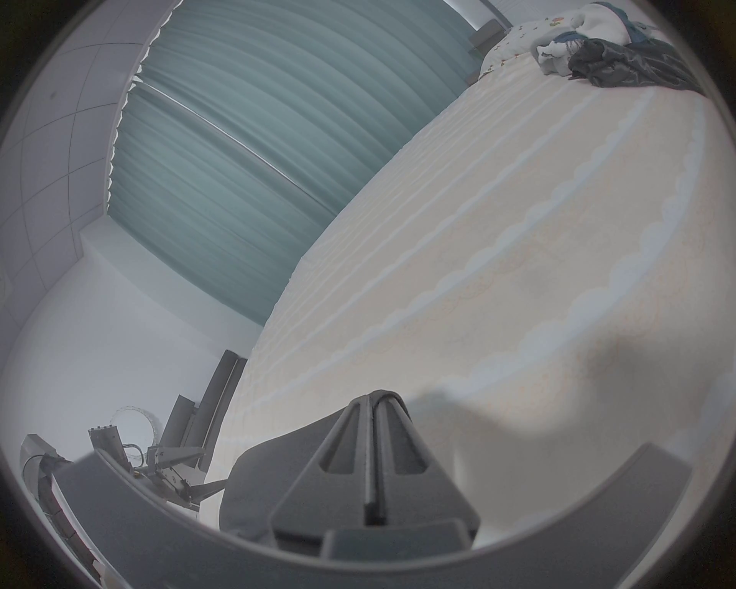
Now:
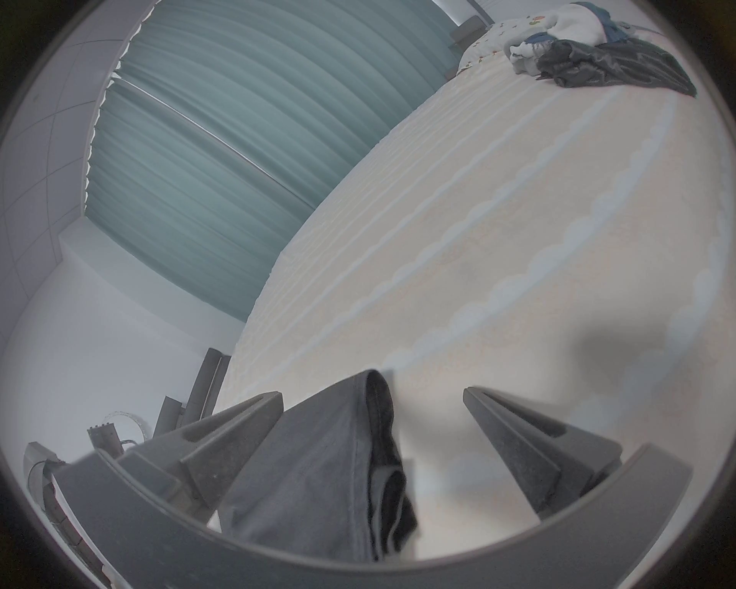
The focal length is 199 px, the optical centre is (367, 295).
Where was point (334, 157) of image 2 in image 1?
[355, 162]
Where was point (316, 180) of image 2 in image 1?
[337, 186]
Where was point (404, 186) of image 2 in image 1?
[438, 186]
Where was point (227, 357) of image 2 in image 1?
[243, 360]
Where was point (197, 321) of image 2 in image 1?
[216, 322]
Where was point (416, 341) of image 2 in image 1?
[474, 369]
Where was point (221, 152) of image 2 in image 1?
[243, 157]
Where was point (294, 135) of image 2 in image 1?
[316, 140]
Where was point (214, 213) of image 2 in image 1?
[235, 217]
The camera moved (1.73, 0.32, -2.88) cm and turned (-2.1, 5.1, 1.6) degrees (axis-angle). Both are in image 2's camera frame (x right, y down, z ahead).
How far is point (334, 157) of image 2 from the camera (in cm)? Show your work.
In image 1: (355, 162)
Lens distortion: too large to triangulate
Depth ≈ 118.1 cm
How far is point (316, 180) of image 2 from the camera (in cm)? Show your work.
In image 1: (337, 186)
Lens distortion: too large to triangulate
Depth ≈ 127.9 cm
